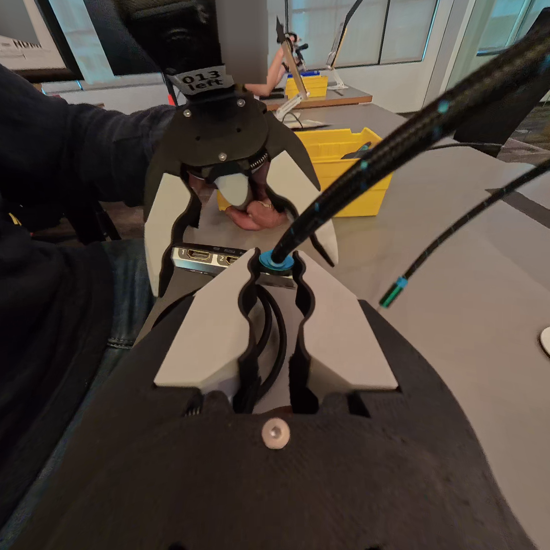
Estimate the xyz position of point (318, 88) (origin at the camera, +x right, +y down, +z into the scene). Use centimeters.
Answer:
(30.2, -128.4, 158.7)

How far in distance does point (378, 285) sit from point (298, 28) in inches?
202.57

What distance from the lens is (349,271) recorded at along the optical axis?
315 mm

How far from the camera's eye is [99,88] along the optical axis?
3.85 metres

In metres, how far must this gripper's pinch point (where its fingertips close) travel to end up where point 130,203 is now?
0.29

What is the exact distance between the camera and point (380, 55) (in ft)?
12.54

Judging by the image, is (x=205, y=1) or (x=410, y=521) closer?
(x=410, y=521)

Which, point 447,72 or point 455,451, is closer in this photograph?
point 455,451

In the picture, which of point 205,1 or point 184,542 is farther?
point 205,1

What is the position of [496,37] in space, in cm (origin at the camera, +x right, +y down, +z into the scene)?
(333.6, -358.2, 347.8)

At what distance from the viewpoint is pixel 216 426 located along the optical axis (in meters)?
0.05

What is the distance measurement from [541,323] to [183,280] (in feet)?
1.36

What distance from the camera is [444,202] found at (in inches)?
17.41

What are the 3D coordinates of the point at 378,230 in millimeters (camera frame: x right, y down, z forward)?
(173, -74, 385)

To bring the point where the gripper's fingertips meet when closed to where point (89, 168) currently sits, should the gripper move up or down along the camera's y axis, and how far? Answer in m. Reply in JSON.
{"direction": "up", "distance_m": 0.122}

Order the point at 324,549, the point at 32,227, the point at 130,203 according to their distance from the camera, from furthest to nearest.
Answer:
the point at 32,227 → the point at 130,203 → the point at 324,549

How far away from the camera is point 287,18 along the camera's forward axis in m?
3.56

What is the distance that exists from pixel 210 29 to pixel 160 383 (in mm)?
150

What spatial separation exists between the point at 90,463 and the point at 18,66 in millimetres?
821

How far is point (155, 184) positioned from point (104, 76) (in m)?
5.51

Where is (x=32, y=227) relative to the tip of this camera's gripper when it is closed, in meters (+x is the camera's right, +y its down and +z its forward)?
(-1.078, -0.194, 0.872)

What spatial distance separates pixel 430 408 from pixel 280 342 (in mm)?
176

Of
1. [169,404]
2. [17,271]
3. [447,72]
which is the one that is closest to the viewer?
[169,404]

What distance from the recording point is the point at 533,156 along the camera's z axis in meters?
2.42

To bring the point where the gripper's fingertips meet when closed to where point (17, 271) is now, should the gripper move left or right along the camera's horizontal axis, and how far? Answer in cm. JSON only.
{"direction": "left", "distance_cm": 25.7}

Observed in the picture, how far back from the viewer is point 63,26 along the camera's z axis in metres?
3.44

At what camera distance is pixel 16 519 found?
179 millimetres
